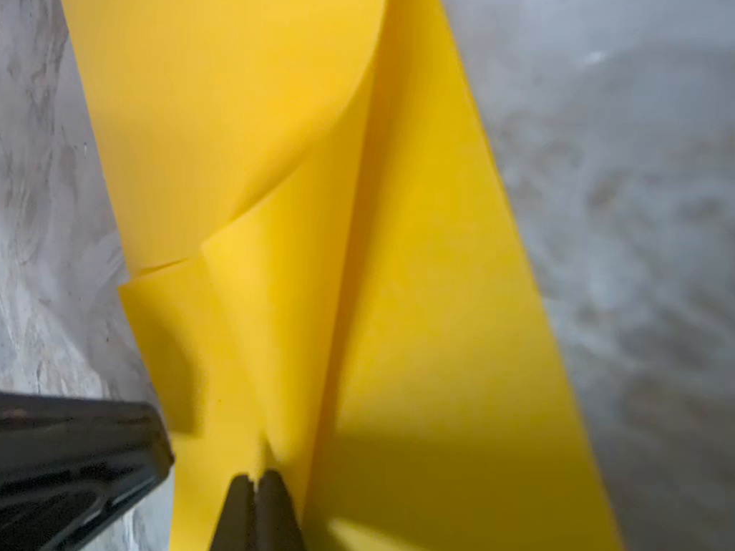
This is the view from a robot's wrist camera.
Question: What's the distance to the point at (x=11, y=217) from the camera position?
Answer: The point at (x=11, y=217) lies at roughly 19.6 cm from the camera.

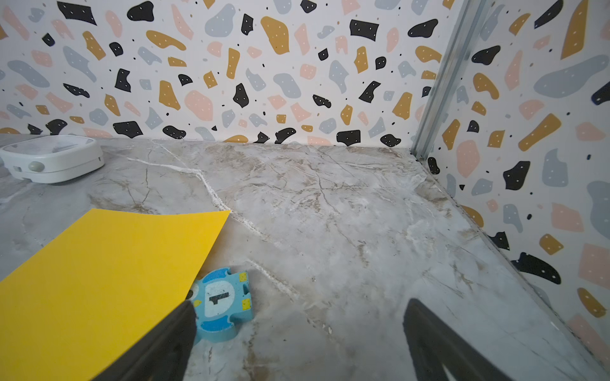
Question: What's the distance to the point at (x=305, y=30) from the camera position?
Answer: The point at (x=305, y=30) lies at roughly 39.0 cm from the camera.

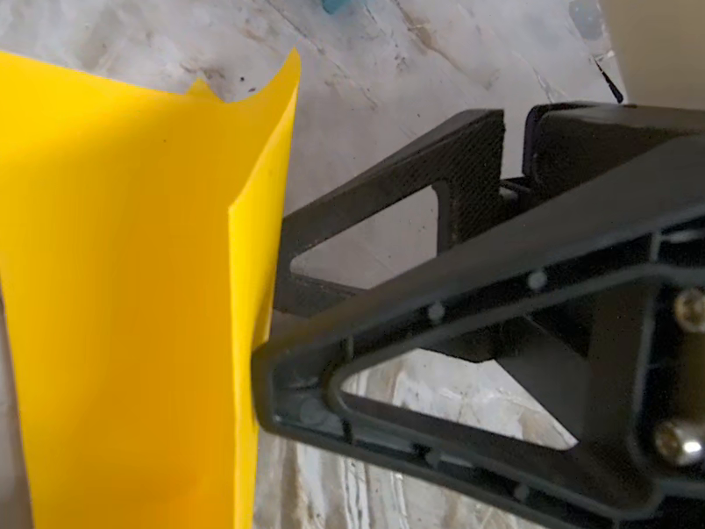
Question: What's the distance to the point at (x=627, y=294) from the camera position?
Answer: The point at (x=627, y=294) lies at roughly 10.4 cm from the camera.

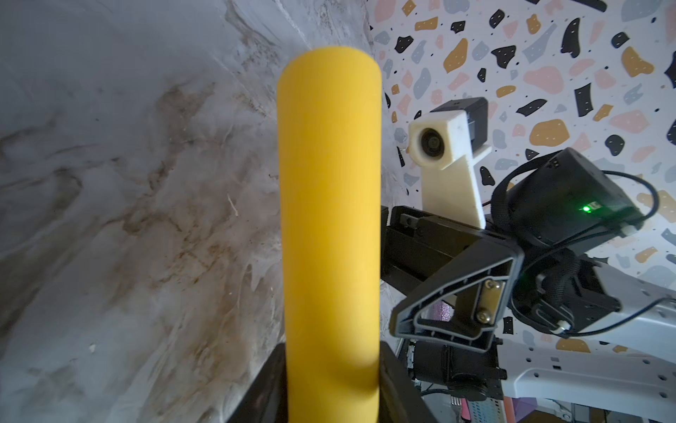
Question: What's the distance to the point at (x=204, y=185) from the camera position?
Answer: The point at (x=204, y=185) lies at roughly 17.6 cm from the camera.

